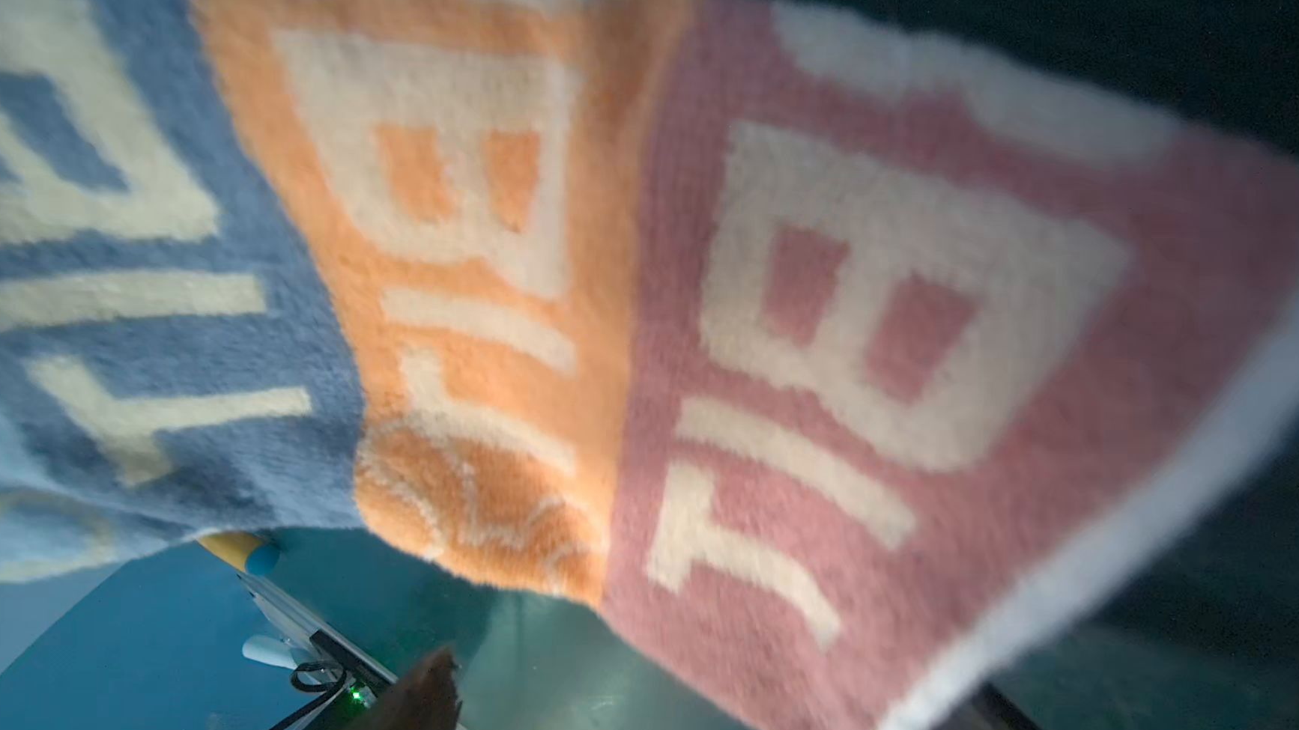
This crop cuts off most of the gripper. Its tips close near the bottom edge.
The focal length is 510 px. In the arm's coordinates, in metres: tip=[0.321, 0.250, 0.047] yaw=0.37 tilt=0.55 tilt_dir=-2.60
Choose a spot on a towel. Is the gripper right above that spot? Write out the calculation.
Towel: at (539, 365)
Spot straight below the gripper: (707, 618)
Gap right in the picture ~ -0.036 m
Gap up in the picture ~ 0.047 m
Picture right, in the arm's axes = (cos(yaw), sin(yaw)) = (cos(0.37), sin(0.37)) = (0.932, 0.362)
Picture up, in the arm's axes = (-sin(yaw), cos(yaw)) = (-0.362, 0.932)
Move = gap right * picture right + gap up * picture up = -0.036 * (0.932, 0.362) + 0.047 * (-0.362, 0.932) = (-0.051, 0.031) m
Target = tip + move = (0.321, 0.250) + (-0.051, 0.031) = (0.270, 0.281) m
Length of the move = sqrt((-0.051)**2 + 0.031**2) = 0.060 m
Lined up (within 0.02 m)? 0.060 >= 0.02, so no
